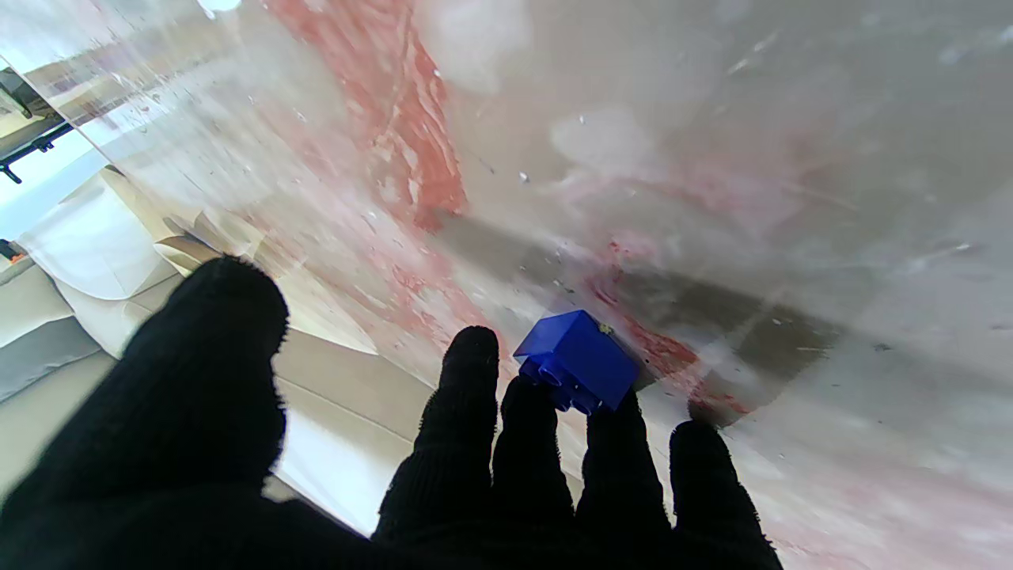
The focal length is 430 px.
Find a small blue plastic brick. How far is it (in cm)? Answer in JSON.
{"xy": [578, 360], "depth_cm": 13.7}
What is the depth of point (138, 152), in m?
0.420
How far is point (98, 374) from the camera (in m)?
0.504
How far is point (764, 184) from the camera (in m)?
0.080
